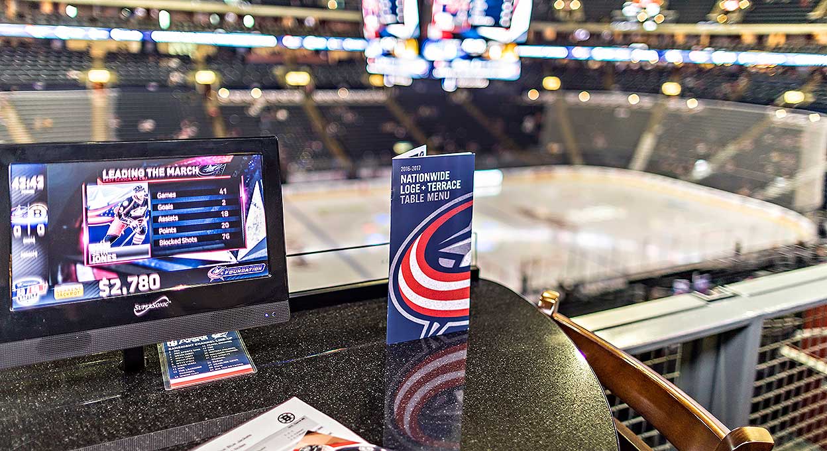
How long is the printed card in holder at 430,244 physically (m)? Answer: 0.225
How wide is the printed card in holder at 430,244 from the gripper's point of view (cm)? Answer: 9.8
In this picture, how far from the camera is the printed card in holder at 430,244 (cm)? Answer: 108.4
